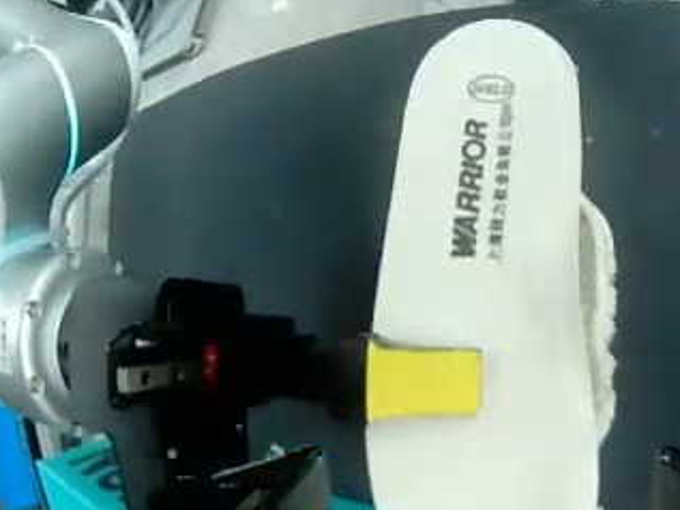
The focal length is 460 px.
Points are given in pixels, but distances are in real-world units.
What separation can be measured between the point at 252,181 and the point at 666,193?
348 mm

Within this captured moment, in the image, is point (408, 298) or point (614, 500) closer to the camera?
point (408, 298)

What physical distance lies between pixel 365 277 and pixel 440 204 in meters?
0.202

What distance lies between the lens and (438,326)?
0.490 ft

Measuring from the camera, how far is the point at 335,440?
366 mm

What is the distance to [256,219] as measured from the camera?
0.417m

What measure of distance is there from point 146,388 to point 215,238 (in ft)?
1.082

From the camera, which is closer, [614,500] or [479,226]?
[479,226]

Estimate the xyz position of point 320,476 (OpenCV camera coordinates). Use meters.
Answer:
(-0.007, 0.049, 0.094)

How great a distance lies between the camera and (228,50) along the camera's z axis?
5.052 feet

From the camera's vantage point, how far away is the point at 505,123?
15.0 cm

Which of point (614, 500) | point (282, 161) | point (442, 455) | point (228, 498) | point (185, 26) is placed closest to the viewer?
point (228, 498)

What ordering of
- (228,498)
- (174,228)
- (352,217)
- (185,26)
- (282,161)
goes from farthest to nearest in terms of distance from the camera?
(185,26), (174,228), (282,161), (352,217), (228,498)

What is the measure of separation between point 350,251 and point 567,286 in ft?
0.778

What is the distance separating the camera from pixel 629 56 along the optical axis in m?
0.256

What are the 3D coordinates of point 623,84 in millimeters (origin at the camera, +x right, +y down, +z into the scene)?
(188, -128, 258)

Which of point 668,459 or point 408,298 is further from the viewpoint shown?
point 408,298

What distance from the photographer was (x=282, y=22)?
4.646 ft

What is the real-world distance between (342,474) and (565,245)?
30.7 cm

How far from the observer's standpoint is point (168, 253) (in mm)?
488

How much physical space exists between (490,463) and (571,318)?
0.191 ft

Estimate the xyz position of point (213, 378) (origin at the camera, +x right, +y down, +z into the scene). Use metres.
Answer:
(-0.046, 0.041, 0.151)

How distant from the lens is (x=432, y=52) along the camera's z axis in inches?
6.55
